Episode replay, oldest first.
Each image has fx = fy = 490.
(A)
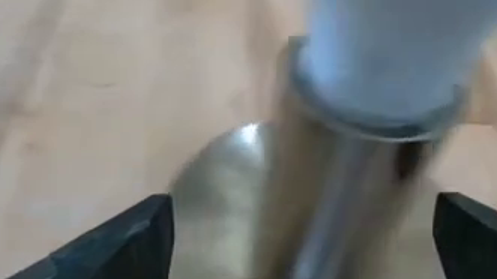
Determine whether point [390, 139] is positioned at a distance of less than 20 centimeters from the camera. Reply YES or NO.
YES.
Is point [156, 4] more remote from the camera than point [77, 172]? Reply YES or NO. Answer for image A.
YES.
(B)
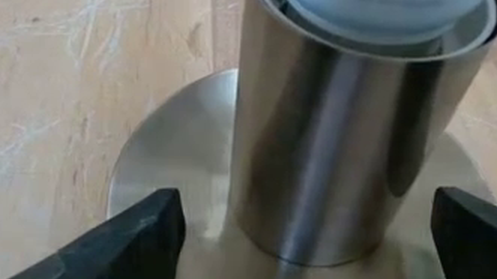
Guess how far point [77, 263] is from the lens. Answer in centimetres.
7.3
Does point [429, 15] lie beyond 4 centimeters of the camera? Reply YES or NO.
YES.
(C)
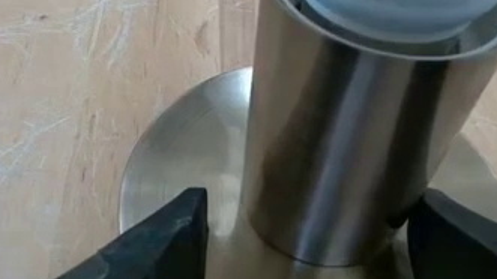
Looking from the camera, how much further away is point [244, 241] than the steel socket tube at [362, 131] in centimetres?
3.9
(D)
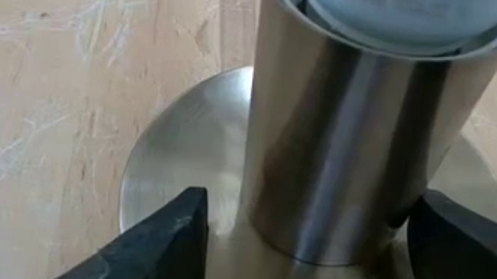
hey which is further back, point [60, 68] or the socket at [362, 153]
point [60, 68]
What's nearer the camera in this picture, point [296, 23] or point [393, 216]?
point [296, 23]
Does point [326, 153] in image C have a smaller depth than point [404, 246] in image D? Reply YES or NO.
YES.
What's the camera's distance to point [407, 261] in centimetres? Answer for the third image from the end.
12.5
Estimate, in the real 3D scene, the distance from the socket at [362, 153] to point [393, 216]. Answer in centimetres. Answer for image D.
2.5
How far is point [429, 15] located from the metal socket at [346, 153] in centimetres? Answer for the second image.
3.0
